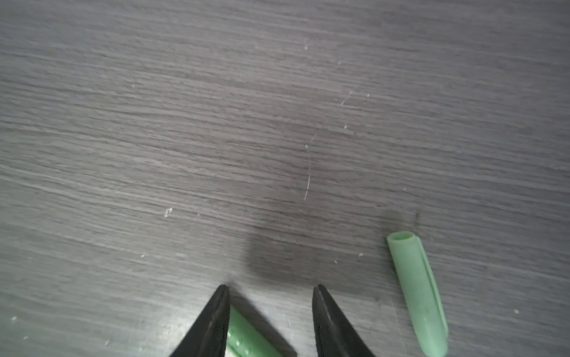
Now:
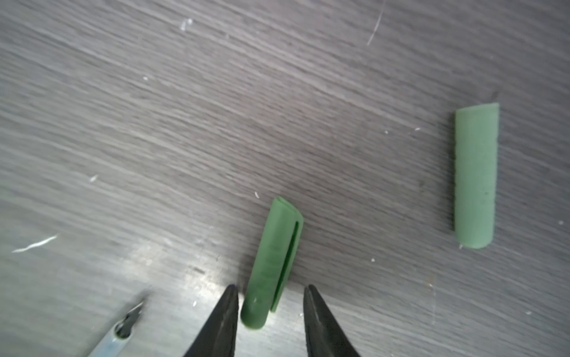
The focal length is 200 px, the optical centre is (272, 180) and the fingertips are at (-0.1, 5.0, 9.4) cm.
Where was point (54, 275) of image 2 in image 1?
out of view
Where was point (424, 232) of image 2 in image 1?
[391, 341]
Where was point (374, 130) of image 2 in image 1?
[325, 262]
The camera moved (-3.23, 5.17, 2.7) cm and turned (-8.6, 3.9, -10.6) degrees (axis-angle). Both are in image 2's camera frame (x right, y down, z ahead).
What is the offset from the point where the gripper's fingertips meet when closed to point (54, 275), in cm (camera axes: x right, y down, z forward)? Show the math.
Same point in image 1: out of view, so can't triangulate
Estimated depth ~ 10.1 cm
Right of the camera ~ -11.1 cm
Down from the camera ~ 4.5 cm
From the fingertips = (right, down, depth) - fingertips = (-11.1, 4.5, 10.1) - (-0.1, 5.0, 9.4) = (-11.0, -0.5, 0.7) cm
Is that point where the fingertips would close? no
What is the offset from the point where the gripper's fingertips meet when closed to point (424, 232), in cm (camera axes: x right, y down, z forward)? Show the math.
Same point in image 1: (391, 341)
Lens distortion: small
With the camera's turn undone = (391, 341) rotated by (8.6, -3.9, 10.6) degrees = (338, 308)
Parallax in x = 338 - 424 = -86 px
Pixels from centre = 338 - 272 = 66 px
Depth = (focal length * move right - pixels from centre * move ahead) / parallax = (200 * (-3.23) - 66 * 2.7) / (-86) = (-646 - 178.2) / (-86) = -824.2 / (-86) = 9.6 cm
Right of the camera ~ 7.3 cm
Down from the camera ~ 2.3 cm
From the fingertips = (right, down, depth) - fingertips = (7.3, 2.3, 9.6) - (-0.1, 5.0, 9.4) = (7.4, -2.7, 0.2) cm
Is that point where the fingertips would close? no
